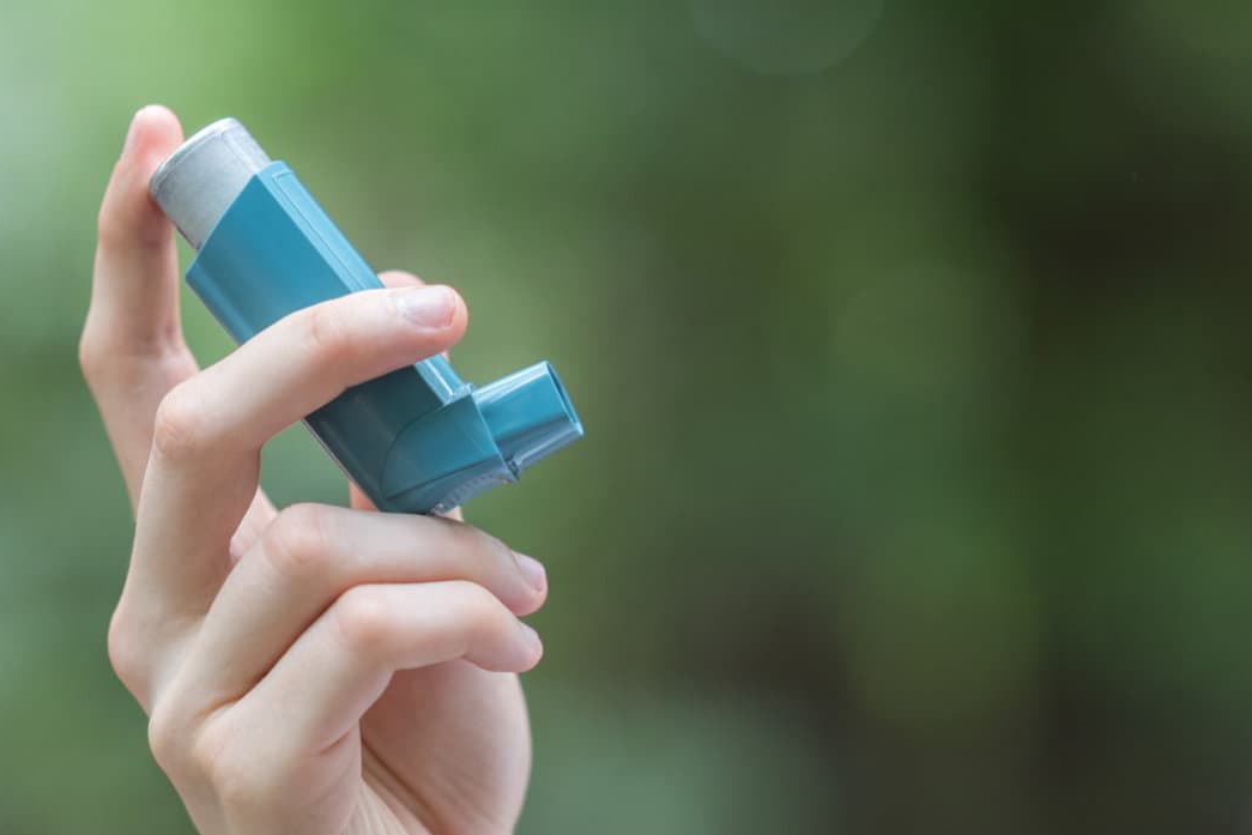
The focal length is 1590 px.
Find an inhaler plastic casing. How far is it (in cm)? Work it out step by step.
Pixel: (313, 266)
Endpoints: (170, 158), (512, 482)
Apparent size = sqrt((512 - 170)^2 + (482 - 158)^2) = 471 px
Actual size: about 9.0 cm
Depth = focal length * actual size / apparent size = 1590 * 9.0 / 471 = 30.4 cm
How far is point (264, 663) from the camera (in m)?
0.30
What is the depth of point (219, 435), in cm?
29.3
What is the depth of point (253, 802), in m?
0.30
